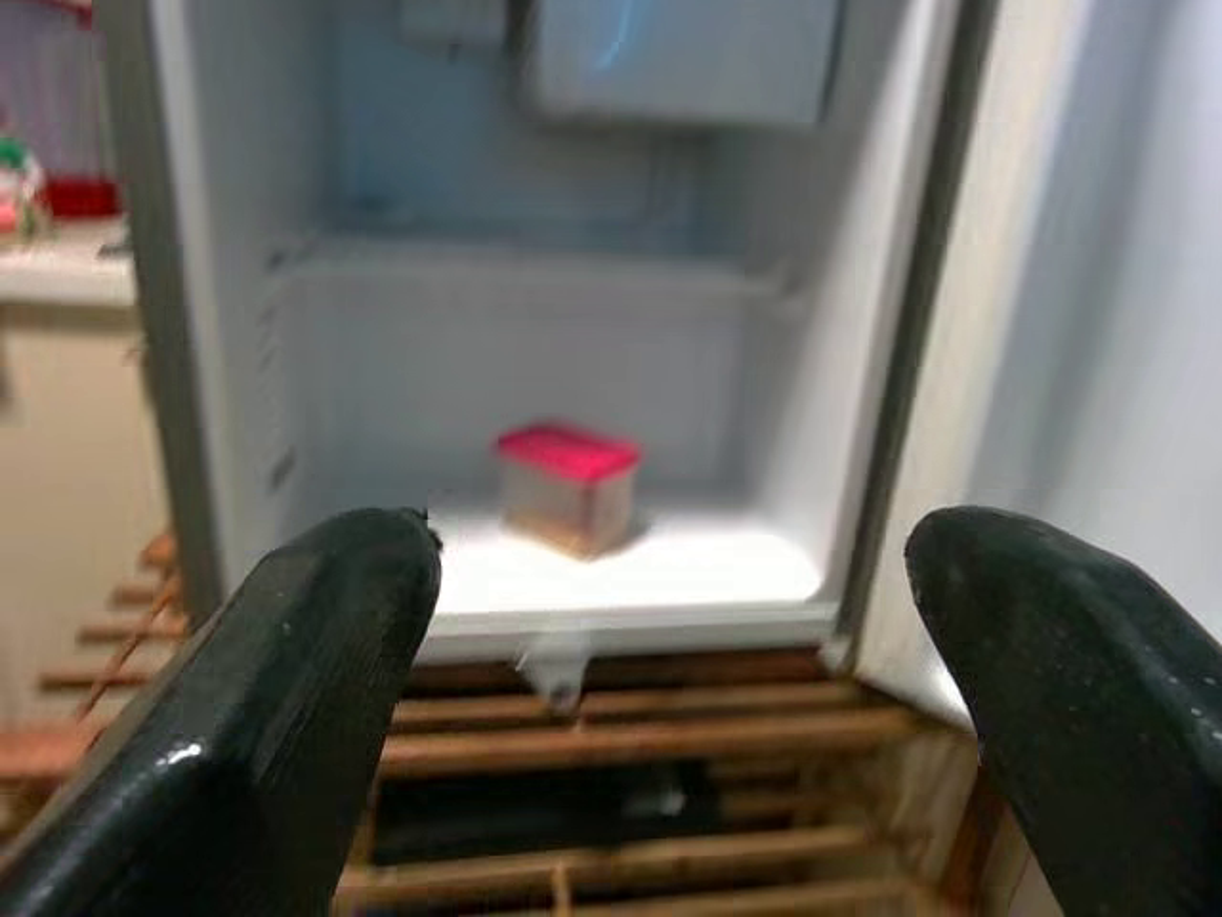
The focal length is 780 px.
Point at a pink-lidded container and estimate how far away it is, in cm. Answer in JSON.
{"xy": [566, 476], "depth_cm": 49.4}
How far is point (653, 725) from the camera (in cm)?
44.2
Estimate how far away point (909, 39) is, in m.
0.388
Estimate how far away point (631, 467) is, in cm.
51.2
